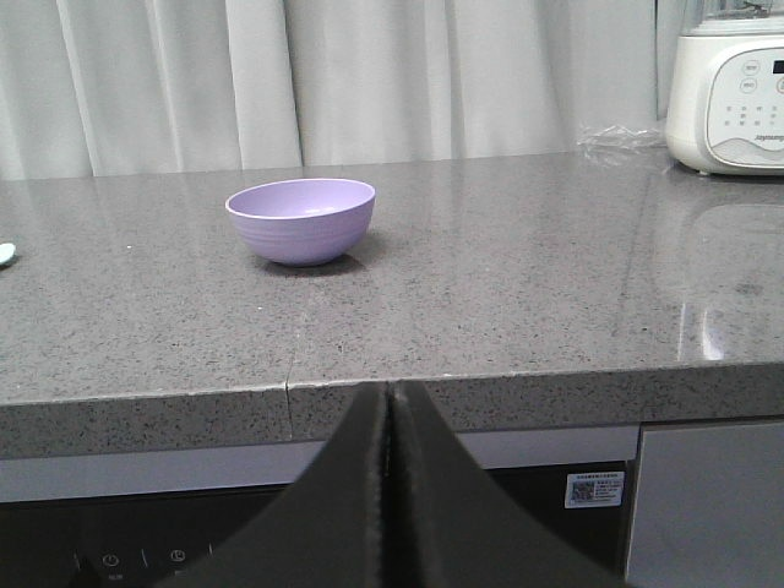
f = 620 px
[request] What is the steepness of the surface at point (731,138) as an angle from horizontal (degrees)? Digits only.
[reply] 88
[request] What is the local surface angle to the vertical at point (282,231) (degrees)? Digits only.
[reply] 19
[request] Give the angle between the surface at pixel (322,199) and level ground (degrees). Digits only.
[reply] 72
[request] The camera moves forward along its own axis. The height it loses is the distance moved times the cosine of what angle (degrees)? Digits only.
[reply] 66
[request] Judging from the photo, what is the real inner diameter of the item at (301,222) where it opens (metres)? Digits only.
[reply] 0.127
